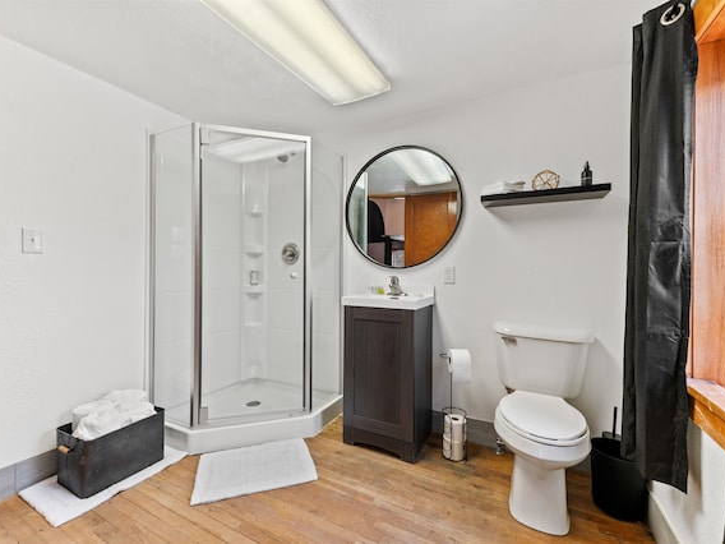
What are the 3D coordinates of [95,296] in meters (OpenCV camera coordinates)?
(-1.63, 0.15, 2.01)

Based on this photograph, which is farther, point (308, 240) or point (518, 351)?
point (308, 240)

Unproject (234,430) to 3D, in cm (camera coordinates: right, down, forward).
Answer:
(-81, 99, 209)

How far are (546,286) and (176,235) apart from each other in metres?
2.42

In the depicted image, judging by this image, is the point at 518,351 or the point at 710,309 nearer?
the point at 710,309

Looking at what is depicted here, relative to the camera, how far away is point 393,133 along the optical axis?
2.55 m

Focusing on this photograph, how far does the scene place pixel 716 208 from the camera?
1204mm

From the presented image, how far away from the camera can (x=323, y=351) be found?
8.64 ft

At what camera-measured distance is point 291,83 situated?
2.07 m

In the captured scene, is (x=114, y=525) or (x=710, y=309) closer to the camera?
(x=710, y=309)

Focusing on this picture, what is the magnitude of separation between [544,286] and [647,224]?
95 centimetres

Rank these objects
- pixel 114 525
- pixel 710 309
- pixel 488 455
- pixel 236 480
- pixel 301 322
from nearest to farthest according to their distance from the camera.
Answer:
1. pixel 710 309
2. pixel 114 525
3. pixel 236 480
4. pixel 488 455
5. pixel 301 322

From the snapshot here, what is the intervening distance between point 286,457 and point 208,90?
234 centimetres

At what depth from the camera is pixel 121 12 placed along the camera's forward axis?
1464 mm

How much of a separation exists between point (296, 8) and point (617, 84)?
177 centimetres

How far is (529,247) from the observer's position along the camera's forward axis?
2.14 meters

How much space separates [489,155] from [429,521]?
210cm

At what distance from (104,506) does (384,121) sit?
2.84 meters

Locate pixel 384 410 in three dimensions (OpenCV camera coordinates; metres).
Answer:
(0.13, 0.86, 2.10)

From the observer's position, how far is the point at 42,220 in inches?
69.7

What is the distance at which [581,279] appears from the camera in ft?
6.59

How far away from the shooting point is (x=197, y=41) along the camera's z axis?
1664 mm

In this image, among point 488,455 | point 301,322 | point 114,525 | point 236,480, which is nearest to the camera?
point 114,525
